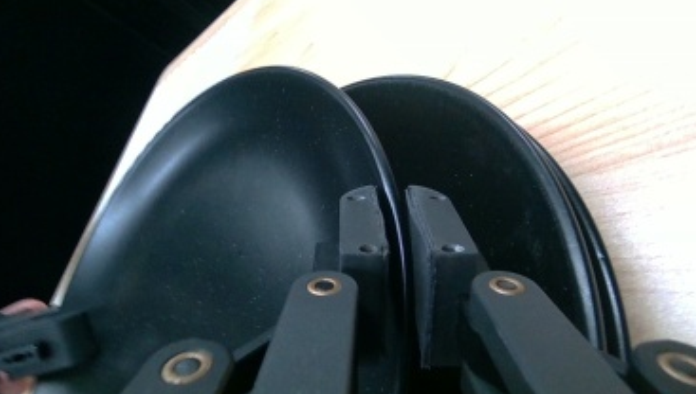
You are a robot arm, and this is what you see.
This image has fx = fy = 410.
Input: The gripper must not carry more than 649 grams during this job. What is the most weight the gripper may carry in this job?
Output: The gripper may carry at most 649 grams.
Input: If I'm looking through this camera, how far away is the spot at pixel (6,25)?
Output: 0.708 m.
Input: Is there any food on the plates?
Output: No.
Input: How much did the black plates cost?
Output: Can't tell from the photo.
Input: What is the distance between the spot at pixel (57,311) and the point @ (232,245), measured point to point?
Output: 0.109 m.
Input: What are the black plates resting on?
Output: The black plates are on a light wooden surface.
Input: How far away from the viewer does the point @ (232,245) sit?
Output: 0.181 m.
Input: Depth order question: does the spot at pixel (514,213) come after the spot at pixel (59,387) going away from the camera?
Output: No.
